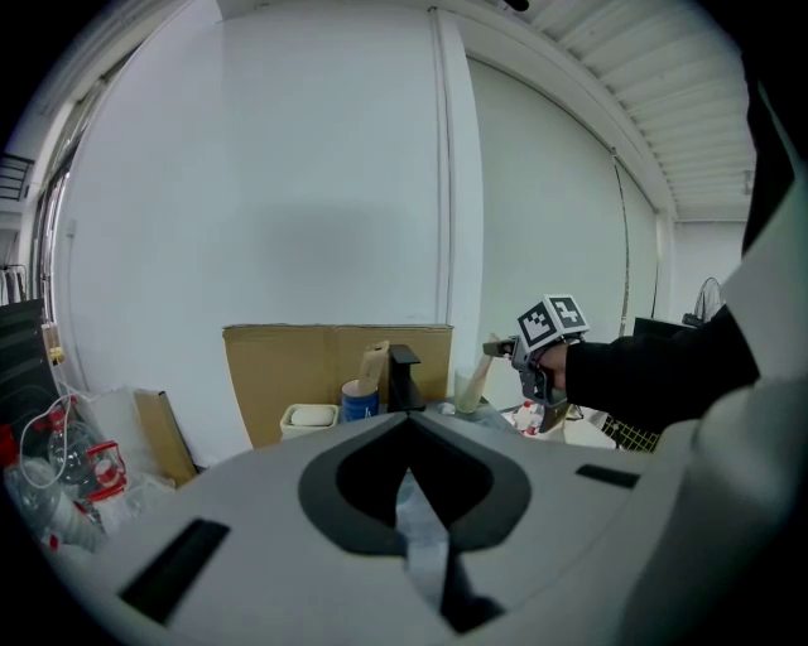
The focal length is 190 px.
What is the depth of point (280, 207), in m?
0.39
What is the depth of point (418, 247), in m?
0.48
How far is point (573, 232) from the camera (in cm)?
77.3
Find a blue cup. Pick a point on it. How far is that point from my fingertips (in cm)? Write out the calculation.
Where the fingertips would meet: at (418, 409), depth ≈ 11.0 cm
Blue cup: at (362, 406), depth ≈ 34.0 cm
Forward = object depth - fingertip depth = 34.0 - 11.0 = 23.0 cm
Right of the fingertips ≈ -8.9 cm
Down from the fingertips ≈ 10.9 cm
Distance = √(forward² + right² + down²) = √(23.0² + (-8.9)² + 10.9²) = 27.0 cm
